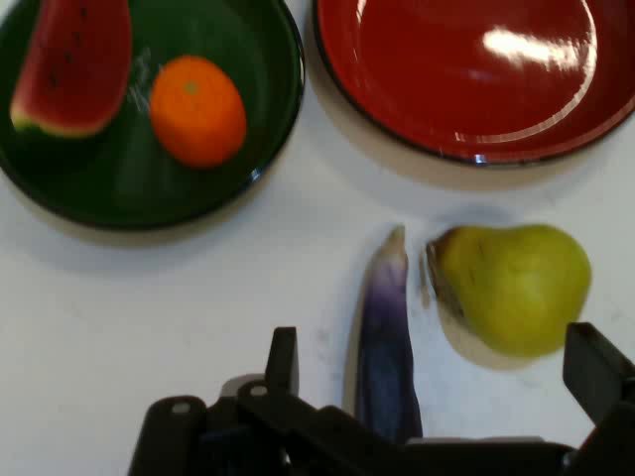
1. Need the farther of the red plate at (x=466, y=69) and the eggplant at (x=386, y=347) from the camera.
the red plate
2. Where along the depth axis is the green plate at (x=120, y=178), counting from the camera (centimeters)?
42.0 centimeters
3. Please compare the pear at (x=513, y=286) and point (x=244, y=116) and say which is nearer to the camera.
the pear at (x=513, y=286)
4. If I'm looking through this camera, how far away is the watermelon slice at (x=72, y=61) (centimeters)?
39.0 centimeters
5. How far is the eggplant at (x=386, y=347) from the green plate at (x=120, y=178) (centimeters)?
21.8 centimeters
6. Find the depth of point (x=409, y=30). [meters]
0.447 meters
